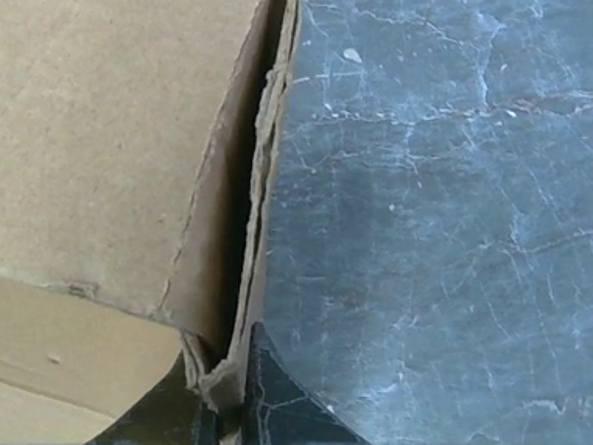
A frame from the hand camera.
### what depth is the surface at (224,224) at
4.0 inches

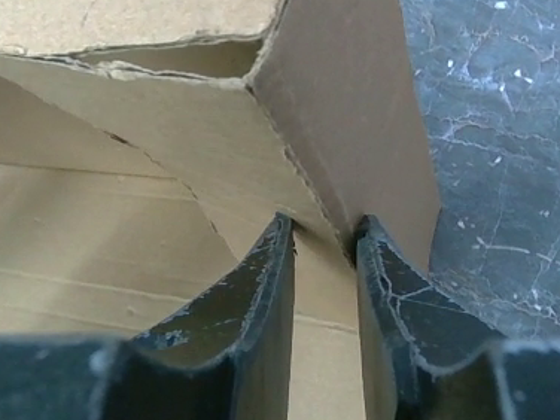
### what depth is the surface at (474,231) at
9.5 inches

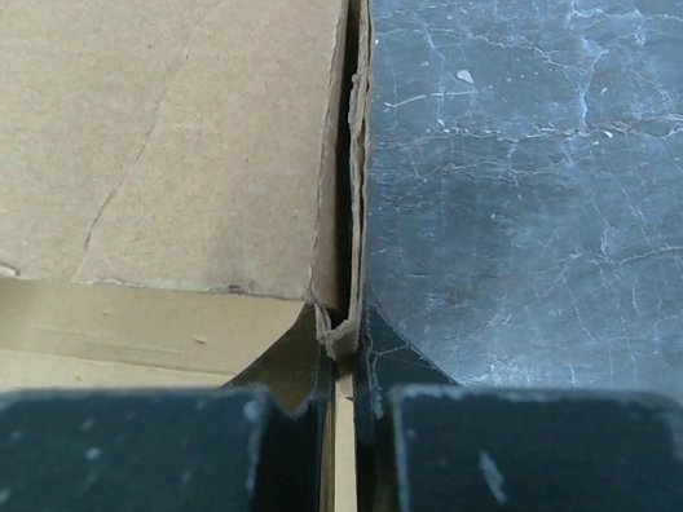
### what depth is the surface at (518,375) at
9.3 inches

